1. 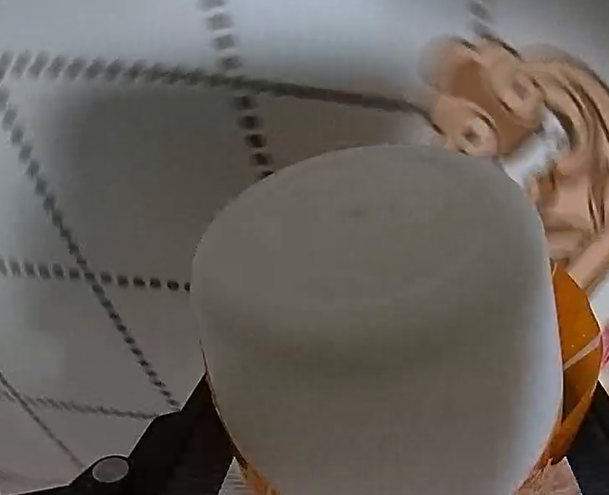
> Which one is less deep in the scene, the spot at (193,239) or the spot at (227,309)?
Closer: the spot at (227,309)
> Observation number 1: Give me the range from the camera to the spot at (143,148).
Approximately 13.6 centimetres.
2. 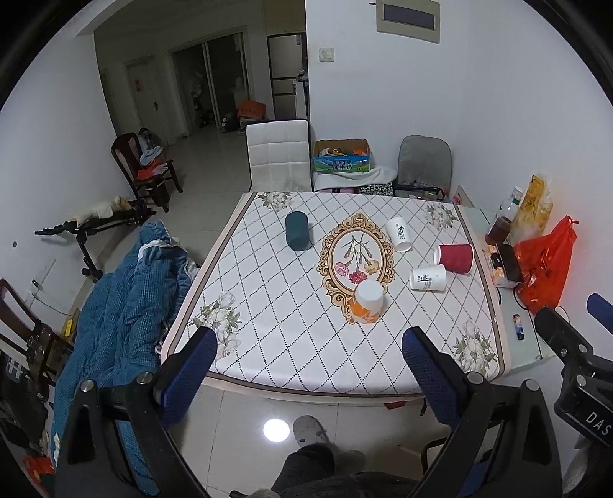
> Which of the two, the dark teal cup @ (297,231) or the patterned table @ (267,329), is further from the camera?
The dark teal cup is more distant.
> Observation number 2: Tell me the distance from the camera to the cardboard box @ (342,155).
Depth: 130.6 centimetres.
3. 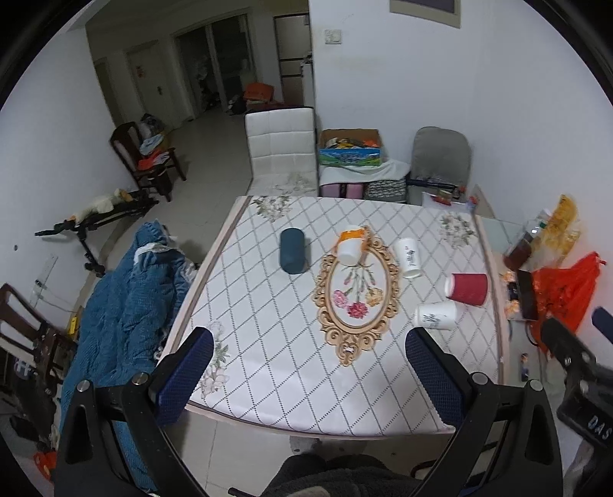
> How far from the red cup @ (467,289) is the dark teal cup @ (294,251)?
roughly 46.2 centimetres
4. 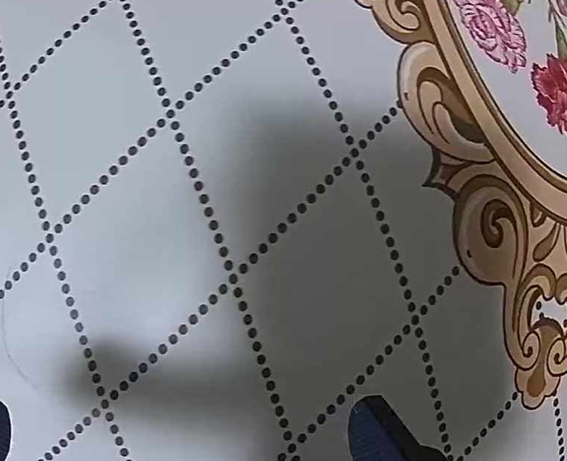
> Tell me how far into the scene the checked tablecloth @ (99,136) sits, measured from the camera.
The depth is 17.3 centimetres.
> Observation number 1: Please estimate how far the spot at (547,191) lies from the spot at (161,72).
roughly 11.9 centimetres
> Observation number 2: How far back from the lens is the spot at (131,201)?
197.0 centimetres.
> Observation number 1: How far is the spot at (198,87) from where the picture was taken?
It's roughly 12.8 centimetres from the lens.
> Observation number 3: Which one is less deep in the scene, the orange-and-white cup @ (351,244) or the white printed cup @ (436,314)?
Going with the white printed cup.
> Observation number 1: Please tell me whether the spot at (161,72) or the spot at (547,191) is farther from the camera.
Looks like the spot at (547,191).
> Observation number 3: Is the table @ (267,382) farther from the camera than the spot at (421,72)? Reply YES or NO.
NO
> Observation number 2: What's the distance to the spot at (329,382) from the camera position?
Its depth is about 45.4 centimetres.
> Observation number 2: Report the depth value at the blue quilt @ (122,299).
The blue quilt @ (122,299) sits about 94.0 centimetres away.
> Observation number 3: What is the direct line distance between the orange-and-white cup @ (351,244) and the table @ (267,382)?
Close to 39.4 centimetres.
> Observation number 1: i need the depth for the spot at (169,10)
Estimated at 11.7 centimetres.
